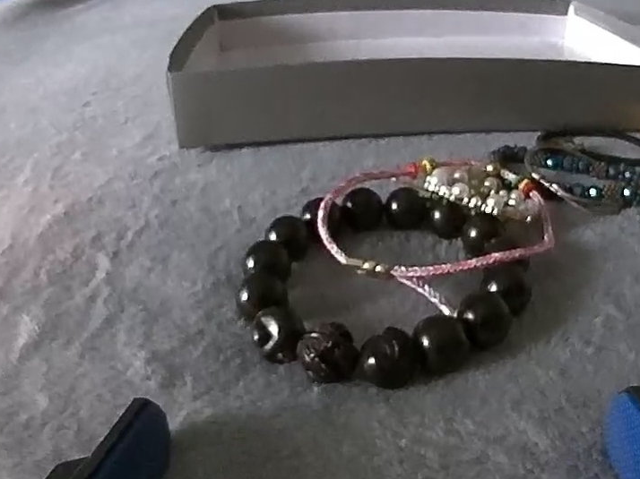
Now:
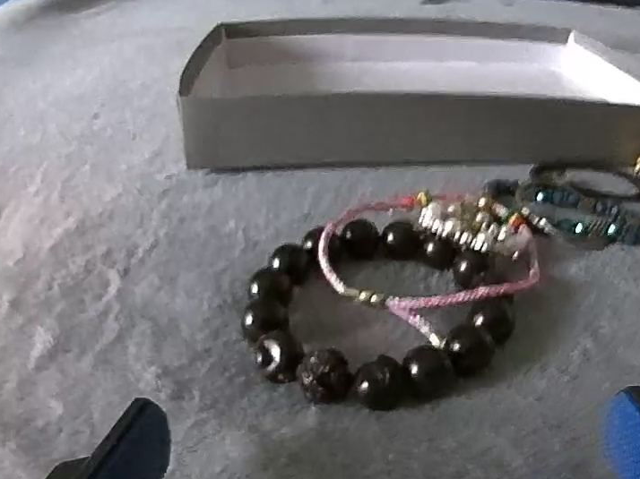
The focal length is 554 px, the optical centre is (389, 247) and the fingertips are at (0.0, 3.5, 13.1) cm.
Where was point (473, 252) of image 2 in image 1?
[483, 216]
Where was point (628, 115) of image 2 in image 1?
[637, 77]
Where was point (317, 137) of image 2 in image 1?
[314, 109]
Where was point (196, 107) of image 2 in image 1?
[188, 84]
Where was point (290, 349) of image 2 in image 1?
[290, 326]
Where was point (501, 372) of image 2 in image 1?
[519, 344]
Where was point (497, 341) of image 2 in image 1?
[513, 311]
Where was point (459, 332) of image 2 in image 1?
[472, 301]
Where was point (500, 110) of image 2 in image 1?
[504, 75]
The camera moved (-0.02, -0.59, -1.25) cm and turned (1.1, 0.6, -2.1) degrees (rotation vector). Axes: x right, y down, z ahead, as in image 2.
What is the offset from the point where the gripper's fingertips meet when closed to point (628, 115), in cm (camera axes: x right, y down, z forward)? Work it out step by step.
In image 1: (637, 77)
Lens distortion: too large to triangulate
Depth ~ 26.7 cm
Right of the camera ~ 12.6 cm
Down from the camera ~ -7.0 cm
From the fingertips = (right, down, depth) - fingertips = (12.6, -7.0, 26.7) - (0.0, 3.5, 13.1) = (12.6, -10.5, 13.6) cm
Between the fingers? no
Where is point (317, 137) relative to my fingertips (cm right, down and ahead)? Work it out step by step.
In image 1: (314, 109)
Lens distortion: small
Without the rotation = (314, 109) rotated by (-1.1, -0.6, 2.1) degrees = (313, 117)
Disparity in y = 117 - 137 = -20 px
Pixels from centre = 117 - 247 = -130 px
Depth = (focal length * move down - pixels from centre * move ahead) / disparity = (554 * (-0.59) - (-130) * (-1.25)) / (-20) = (-326.86 - 162.5) / (-20) = -489.36 / (-20) = 24.5 cm
Right of the camera ~ -3.2 cm
Down from the camera ~ -5.0 cm
From the fingertips = (right, down, depth) - fingertips = (-3.2, -5.0, 24.5) - (0.0, 3.5, 13.1) = (-3.2, -8.5, 11.4) cm
Between the fingers? no
